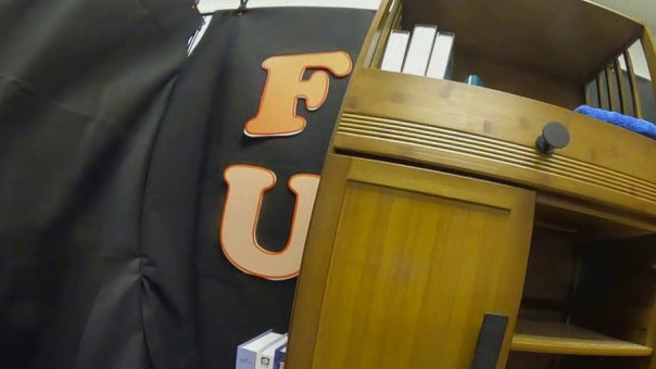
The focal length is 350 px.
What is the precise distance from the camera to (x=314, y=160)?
932mm

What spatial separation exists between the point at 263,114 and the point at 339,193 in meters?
0.632

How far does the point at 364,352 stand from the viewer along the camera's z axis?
394mm

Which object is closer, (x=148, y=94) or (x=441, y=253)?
(x=441, y=253)

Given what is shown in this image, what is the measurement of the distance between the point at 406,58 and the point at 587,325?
2.413 ft

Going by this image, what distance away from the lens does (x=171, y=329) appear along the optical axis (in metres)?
0.866

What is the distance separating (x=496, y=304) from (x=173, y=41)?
4.057ft

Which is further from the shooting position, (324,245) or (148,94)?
(148,94)

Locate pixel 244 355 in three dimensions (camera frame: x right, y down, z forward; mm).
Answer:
(-159, 323, 523)

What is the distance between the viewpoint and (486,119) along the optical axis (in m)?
0.441

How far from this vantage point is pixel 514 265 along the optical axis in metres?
0.386

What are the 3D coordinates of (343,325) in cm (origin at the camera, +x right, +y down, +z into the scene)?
(1.5, 20.0, 40.5)

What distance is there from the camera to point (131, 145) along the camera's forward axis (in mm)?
877

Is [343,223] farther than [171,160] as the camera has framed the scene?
No

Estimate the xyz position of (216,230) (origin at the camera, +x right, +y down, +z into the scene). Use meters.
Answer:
(-0.317, 0.136, 0.941)

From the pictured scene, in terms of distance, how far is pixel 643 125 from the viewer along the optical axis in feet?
1.343

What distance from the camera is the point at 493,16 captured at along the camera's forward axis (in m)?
0.730

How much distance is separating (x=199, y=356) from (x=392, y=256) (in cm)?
83.0

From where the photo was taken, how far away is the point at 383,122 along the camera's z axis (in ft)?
1.517

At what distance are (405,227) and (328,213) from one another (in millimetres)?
99

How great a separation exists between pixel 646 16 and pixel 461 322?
8.323 ft
